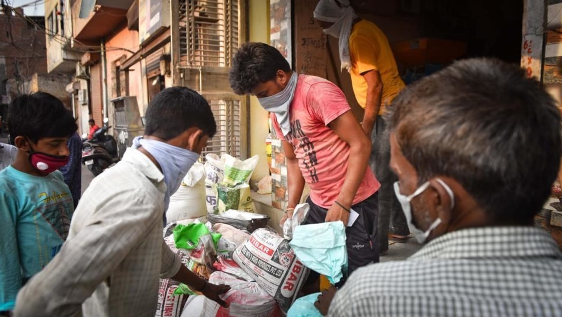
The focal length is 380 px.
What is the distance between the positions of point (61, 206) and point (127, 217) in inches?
42.4

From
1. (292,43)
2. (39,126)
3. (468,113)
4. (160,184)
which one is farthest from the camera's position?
(292,43)

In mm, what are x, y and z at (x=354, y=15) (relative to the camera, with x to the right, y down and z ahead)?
(603, -1179, 3106)

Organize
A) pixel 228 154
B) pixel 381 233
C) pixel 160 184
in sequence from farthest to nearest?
pixel 228 154
pixel 381 233
pixel 160 184

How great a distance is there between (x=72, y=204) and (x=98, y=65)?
15098mm

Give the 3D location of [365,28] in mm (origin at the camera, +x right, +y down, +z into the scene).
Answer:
(686, -1054, 3057)

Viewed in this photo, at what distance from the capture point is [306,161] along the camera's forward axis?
214 cm

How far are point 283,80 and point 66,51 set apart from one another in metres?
16.3

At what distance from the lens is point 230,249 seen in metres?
3.03

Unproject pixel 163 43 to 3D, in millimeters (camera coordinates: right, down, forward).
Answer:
(-2501, -2429, 7977)

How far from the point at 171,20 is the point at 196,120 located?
3680 mm

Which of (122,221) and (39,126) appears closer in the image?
(122,221)

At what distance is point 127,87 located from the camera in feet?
39.6

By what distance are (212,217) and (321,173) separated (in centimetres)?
193

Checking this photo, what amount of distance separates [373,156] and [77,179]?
8.51 ft

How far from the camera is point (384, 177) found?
9.98 ft

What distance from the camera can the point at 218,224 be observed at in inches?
137

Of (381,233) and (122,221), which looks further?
(381,233)

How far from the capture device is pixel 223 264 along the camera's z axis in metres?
2.79

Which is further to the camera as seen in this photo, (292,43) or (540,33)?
(292,43)

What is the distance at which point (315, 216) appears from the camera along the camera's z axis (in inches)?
86.6

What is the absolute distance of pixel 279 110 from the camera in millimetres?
2090

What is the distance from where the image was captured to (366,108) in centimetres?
303
